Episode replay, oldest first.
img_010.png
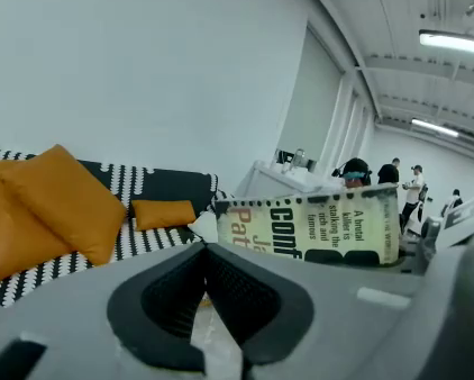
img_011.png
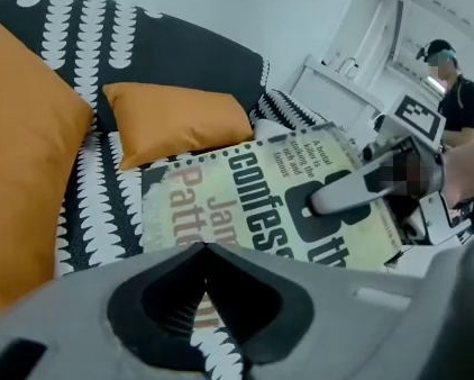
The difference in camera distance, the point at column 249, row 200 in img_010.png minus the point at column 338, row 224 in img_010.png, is 6.6cm.
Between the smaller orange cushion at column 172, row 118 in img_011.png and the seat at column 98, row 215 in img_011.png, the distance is 21.1cm.
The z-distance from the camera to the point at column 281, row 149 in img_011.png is 16.8cm.
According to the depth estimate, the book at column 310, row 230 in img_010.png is 18.8cm from the camera.
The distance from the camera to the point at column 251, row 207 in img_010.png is 23.5cm.
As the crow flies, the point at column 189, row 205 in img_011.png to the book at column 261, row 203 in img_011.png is 6.4cm.
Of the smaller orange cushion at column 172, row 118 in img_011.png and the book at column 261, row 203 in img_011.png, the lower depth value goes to the book.
